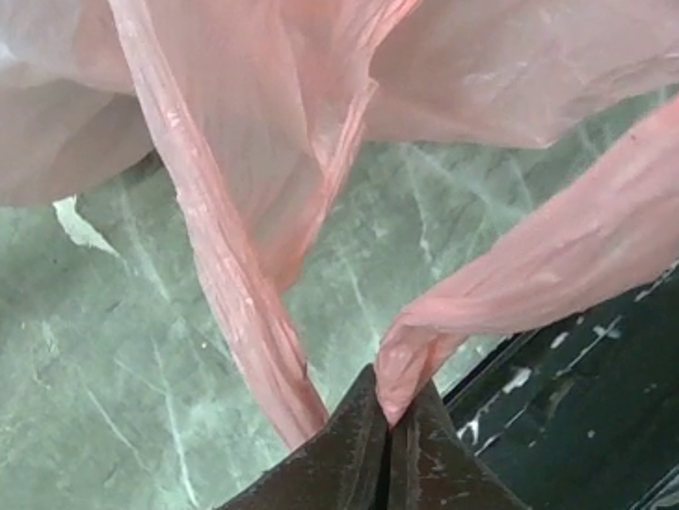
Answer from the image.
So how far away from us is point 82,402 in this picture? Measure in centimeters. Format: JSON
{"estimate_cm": 25.2}
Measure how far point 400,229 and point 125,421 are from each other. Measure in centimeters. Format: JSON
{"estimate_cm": 10.3}
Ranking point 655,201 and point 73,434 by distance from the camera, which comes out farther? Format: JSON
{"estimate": "point 73,434"}
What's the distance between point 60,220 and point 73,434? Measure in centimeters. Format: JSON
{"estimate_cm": 6.5}
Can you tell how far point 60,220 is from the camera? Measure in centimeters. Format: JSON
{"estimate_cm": 24.7}
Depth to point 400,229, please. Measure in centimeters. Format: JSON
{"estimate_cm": 24.6}
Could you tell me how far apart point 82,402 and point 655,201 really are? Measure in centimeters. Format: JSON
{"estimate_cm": 19.2}
